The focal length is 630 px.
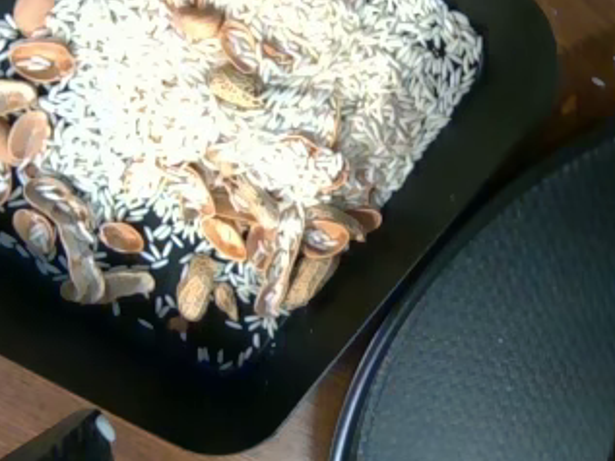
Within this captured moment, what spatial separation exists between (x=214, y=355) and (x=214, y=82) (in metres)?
0.11

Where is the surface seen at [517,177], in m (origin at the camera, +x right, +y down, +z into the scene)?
(0.079, -0.020, 0.230)

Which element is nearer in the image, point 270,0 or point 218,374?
point 270,0

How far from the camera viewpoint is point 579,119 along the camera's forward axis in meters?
0.24

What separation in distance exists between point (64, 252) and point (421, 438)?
16.7 cm

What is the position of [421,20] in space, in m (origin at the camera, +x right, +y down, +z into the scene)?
(0.041, -0.074, 0.219)

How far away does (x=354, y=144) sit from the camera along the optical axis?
0.23 meters

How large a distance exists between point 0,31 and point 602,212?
0.23 m

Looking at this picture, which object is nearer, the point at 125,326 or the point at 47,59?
the point at 47,59

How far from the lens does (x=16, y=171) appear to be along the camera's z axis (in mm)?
225

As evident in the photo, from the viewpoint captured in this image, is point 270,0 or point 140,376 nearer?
point 270,0

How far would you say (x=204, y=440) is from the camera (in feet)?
0.74

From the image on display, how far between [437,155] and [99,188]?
0.397 feet

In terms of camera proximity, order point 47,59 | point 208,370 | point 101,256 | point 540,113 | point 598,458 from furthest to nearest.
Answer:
point 598,458 → point 208,370 → point 101,256 → point 47,59 → point 540,113

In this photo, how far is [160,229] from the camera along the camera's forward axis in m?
0.24

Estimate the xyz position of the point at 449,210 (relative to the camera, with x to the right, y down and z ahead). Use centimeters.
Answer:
(4.7, -0.7, 20.5)

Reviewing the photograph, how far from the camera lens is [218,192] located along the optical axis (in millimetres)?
225

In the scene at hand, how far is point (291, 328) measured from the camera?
0.817 feet

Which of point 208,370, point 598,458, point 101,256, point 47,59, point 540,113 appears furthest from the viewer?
point 598,458

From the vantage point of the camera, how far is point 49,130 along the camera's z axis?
220mm

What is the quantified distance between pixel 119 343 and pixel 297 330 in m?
0.07

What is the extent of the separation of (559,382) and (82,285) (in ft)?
0.67

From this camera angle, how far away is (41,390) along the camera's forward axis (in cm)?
25.8
